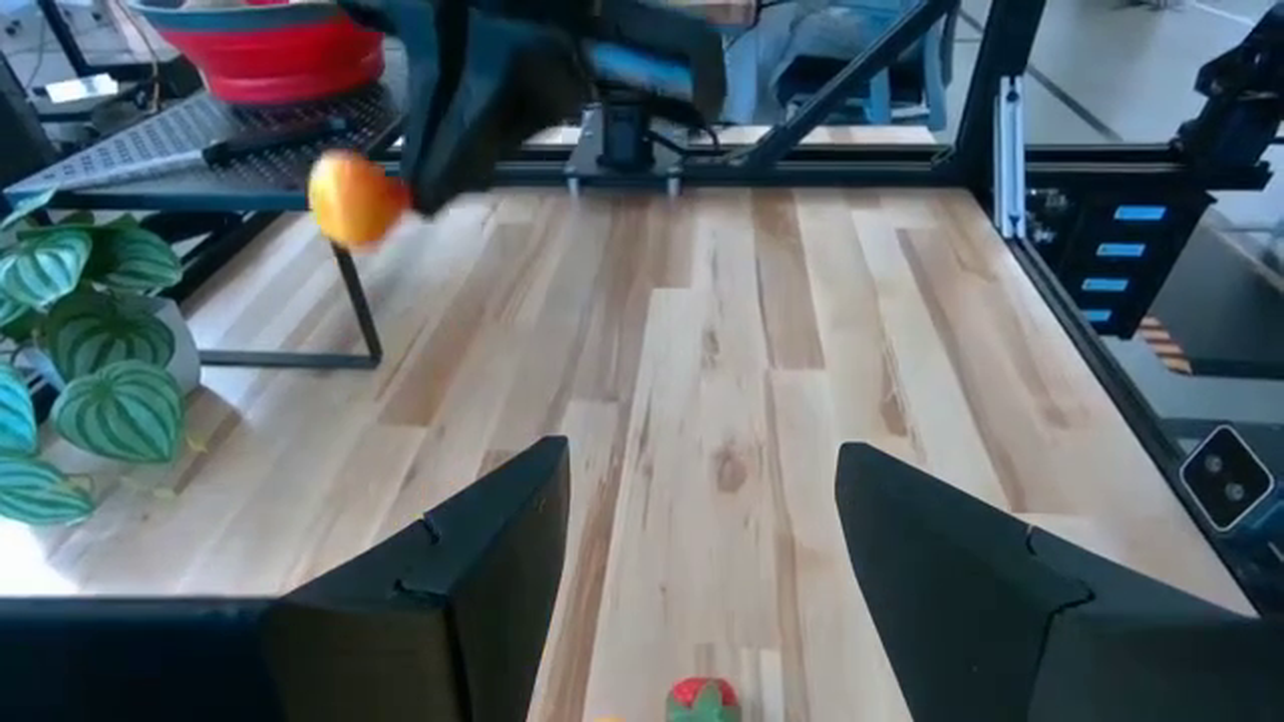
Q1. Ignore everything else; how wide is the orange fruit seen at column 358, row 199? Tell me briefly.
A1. Just about 0.031 m.

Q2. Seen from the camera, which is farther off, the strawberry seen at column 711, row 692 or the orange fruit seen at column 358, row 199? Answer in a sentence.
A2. It's the strawberry.

